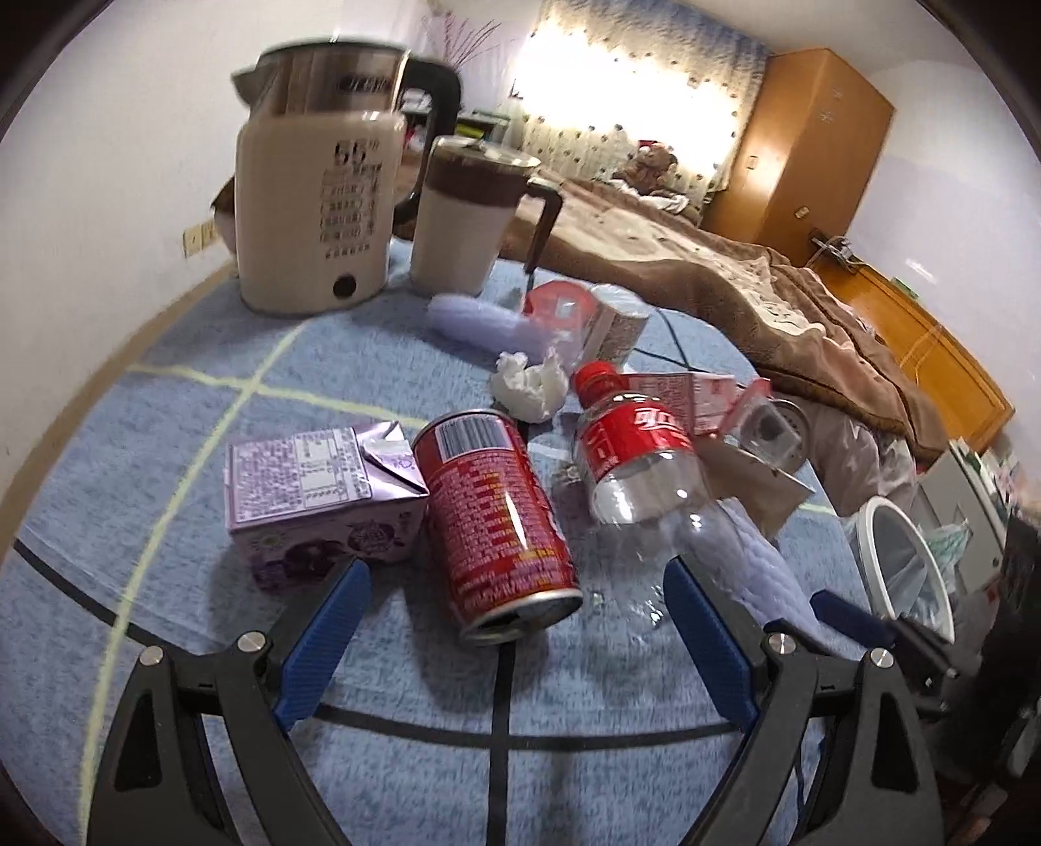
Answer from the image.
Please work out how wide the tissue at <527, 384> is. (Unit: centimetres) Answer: 4.6 cm
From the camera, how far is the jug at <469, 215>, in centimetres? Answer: 27.4 cm
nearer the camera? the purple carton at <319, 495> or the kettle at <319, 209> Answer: the purple carton
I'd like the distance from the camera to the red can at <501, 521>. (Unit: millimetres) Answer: 135 mm
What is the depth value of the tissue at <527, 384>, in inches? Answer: 8.8 in
